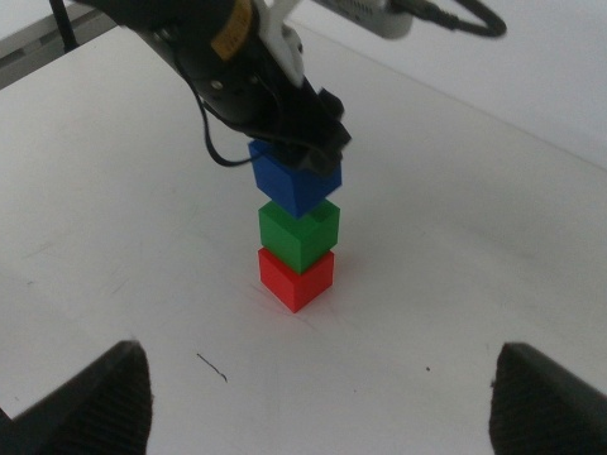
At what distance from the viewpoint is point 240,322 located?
0.525 meters

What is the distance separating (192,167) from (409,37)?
331mm

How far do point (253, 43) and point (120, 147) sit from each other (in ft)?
1.362

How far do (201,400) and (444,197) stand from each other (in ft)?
1.121

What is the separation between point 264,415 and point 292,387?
3.4 cm

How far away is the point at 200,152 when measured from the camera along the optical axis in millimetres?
663

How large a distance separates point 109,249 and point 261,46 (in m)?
0.346

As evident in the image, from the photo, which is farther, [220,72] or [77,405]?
[220,72]

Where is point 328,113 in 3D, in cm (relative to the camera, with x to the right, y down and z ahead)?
(1.5, -7.0, 35.0)

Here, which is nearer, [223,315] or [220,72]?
[220,72]

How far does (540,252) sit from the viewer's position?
59.7cm

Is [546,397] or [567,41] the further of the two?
[567,41]

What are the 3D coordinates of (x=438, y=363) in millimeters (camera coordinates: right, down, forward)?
(118, 120, 508)

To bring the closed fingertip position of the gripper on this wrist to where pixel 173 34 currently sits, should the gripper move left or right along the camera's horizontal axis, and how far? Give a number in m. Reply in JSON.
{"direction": "left", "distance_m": 0.065}

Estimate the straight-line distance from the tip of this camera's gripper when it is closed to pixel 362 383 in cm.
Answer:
39.0

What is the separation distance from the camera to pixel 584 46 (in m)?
0.612

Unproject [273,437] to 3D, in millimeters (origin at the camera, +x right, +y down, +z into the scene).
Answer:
(-24, 169, 459)

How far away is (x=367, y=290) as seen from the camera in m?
0.554

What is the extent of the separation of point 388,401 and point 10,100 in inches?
22.73

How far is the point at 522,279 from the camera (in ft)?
1.881

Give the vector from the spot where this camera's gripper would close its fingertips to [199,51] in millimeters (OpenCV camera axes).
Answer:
(-55, -120, 163)

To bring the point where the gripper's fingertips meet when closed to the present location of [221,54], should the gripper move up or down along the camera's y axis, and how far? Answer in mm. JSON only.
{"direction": "up", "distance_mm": 119}

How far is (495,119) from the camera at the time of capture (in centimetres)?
73.1

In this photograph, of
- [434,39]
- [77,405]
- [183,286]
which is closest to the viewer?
[77,405]

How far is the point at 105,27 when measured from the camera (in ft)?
3.136

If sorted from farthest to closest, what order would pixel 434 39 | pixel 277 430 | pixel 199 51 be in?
1. pixel 434 39
2. pixel 277 430
3. pixel 199 51

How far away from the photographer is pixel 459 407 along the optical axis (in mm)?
484
